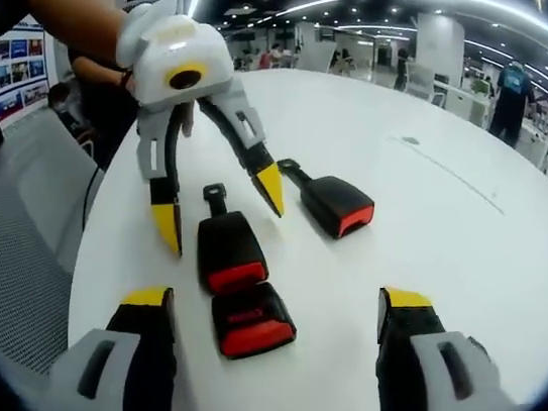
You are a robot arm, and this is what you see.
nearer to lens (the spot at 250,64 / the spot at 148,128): the spot at 148,128
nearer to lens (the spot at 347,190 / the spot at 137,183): the spot at 347,190
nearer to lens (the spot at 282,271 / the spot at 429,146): the spot at 282,271
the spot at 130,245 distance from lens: 20 centimeters
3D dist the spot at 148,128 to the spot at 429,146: 50 centimeters
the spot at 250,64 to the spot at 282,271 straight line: 522 centimeters
